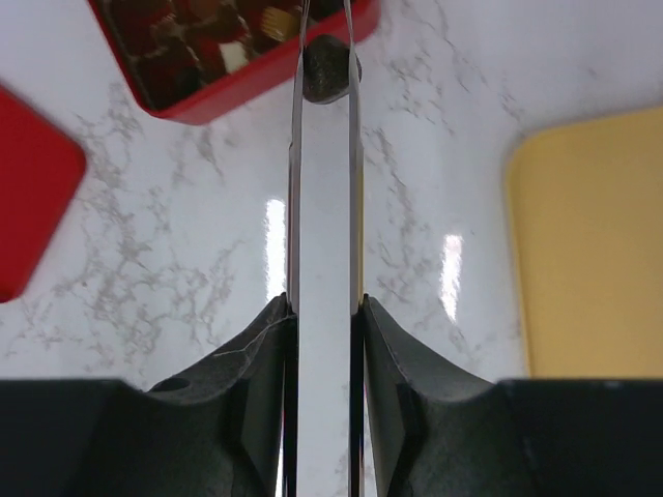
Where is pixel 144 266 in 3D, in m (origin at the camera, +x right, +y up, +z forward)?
(-0.171, -0.016, 0.373)

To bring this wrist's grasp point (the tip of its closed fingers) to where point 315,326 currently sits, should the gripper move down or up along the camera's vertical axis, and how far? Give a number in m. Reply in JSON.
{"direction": "down", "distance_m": 0.047}

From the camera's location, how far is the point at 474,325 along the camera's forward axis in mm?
331

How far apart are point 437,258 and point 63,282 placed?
354 mm

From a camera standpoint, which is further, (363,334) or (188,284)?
(188,284)

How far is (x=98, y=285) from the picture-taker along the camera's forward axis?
38.5 cm

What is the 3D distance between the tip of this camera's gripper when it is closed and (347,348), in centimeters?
21.6

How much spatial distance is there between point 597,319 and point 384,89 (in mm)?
243

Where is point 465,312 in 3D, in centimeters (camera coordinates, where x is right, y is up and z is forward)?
(11.1, -5.1, 33.1)

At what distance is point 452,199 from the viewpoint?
316 millimetres

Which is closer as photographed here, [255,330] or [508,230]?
[255,330]

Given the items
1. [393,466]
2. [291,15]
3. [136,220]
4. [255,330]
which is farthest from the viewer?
[136,220]

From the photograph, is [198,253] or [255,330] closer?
[255,330]

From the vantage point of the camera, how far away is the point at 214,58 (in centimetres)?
29.3

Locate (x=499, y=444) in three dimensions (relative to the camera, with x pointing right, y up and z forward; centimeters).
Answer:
(1.6, -1.9, 3.8)

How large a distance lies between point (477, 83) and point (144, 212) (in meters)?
0.297

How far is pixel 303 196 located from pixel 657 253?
0.272m

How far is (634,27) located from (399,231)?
0.212 m

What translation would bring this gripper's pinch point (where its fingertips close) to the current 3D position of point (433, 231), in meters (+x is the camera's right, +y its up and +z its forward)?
(0.085, 0.035, 0.174)

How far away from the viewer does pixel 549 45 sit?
11.21 inches

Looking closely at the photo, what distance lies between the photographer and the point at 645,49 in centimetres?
27.6

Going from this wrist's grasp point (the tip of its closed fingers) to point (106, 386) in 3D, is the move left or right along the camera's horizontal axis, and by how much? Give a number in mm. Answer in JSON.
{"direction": "left", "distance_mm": 17}

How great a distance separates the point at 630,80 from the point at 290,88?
0.245 m

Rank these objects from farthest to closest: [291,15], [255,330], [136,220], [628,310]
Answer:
[136,220] > [628,310] > [291,15] > [255,330]

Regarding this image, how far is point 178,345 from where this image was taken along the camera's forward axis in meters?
0.383

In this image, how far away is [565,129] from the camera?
0.290 meters

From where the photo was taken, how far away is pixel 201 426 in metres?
0.048
